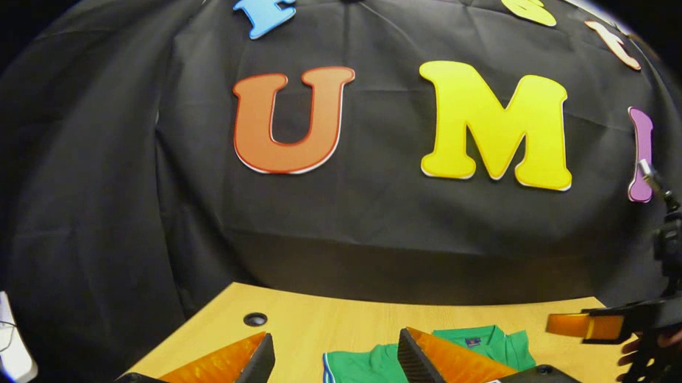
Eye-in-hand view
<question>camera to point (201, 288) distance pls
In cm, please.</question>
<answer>53.2 cm</answer>
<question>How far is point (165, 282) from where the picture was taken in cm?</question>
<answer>48.8 cm</answer>
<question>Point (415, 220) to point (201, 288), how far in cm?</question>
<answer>60.2 cm</answer>
